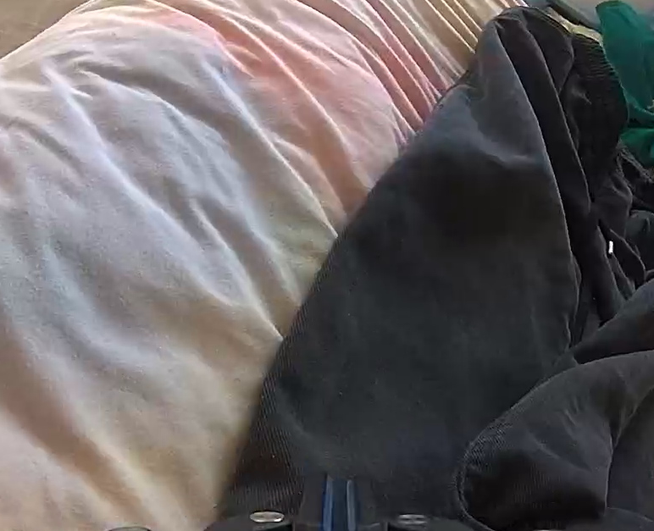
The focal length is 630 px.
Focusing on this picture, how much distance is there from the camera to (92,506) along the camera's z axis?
0.217 m

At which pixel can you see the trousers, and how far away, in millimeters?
(446, 292), 377 millimeters

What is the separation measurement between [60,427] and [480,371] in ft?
0.790

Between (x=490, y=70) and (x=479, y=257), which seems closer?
(x=479, y=257)

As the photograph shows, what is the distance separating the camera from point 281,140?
0.366m

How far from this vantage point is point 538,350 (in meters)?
0.414

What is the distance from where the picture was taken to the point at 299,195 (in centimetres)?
35.2

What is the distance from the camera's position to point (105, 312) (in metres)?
0.263

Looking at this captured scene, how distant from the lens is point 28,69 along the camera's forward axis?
13.46 inches

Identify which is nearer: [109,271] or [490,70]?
[109,271]

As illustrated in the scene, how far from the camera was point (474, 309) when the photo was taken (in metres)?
0.389

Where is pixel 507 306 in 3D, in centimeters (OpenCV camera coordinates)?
(12.0, 2.6, 41.2)

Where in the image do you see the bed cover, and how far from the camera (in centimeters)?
[14,275], 25.1 centimeters

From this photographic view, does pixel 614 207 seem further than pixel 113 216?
Yes

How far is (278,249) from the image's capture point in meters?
0.330

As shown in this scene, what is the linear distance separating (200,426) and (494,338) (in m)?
0.208

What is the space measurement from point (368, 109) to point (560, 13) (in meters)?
1.533

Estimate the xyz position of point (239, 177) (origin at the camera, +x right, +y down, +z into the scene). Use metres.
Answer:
(-0.047, -0.048, 0.337)

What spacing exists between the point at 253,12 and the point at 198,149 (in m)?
0.150
